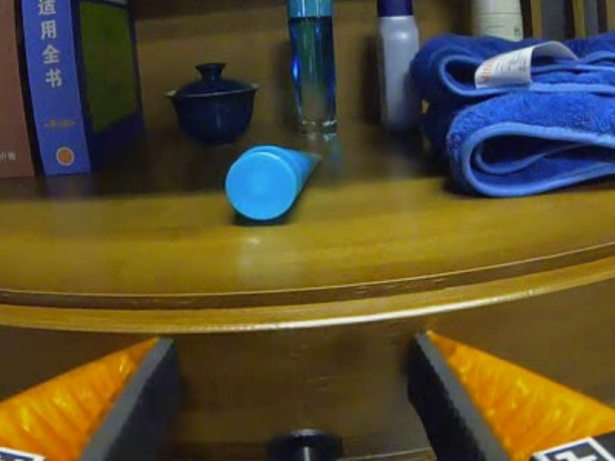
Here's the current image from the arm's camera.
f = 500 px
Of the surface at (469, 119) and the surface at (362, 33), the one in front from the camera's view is the surface at (469, 119).
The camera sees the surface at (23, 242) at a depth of 20.7 centimeters.
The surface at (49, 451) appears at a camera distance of 8.7 centimeters.
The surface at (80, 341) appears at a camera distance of 14.6 centimeters.
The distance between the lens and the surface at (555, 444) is 8.7 centimeters.
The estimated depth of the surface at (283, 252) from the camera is 18.7 centimeters.
